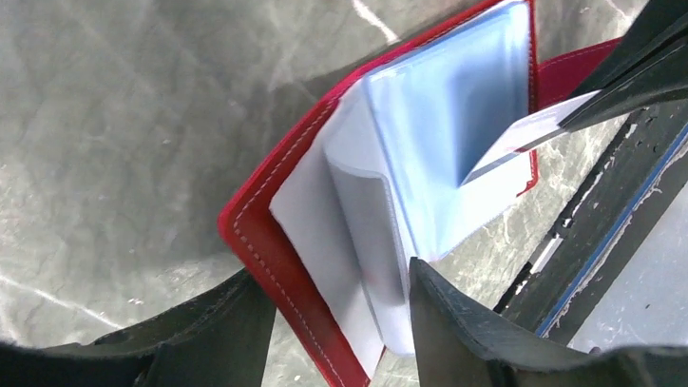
[request] How far from the tips of my gripper is the red cover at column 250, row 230? No need to be exact.
[reply] approx. 5 cm
